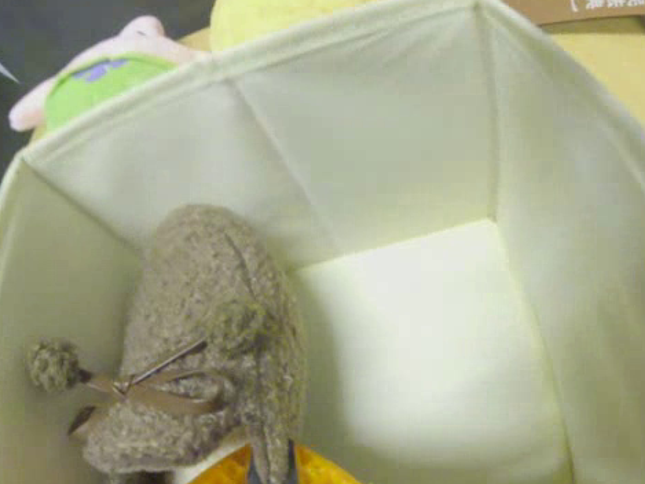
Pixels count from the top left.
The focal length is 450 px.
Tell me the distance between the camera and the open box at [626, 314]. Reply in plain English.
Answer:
Relative to the camera, the open box at [626, 314] sits at a depth of 10.6 centimetres.
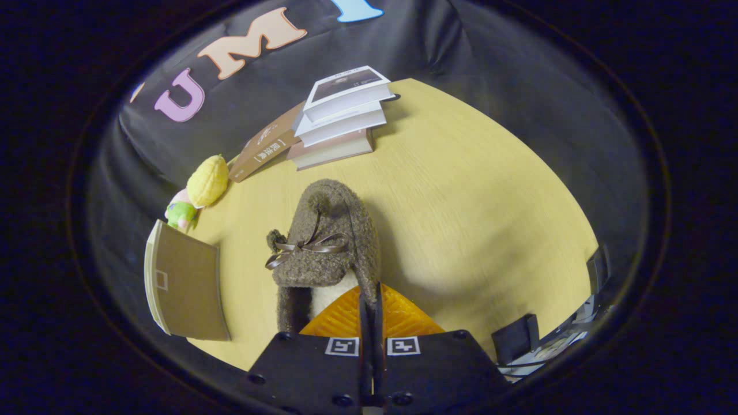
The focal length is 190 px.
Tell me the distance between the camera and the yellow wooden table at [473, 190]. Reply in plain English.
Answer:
Relative to the camera, the yellow wooden table at [473, 190] sits at a depth of 23.8 centimetres.
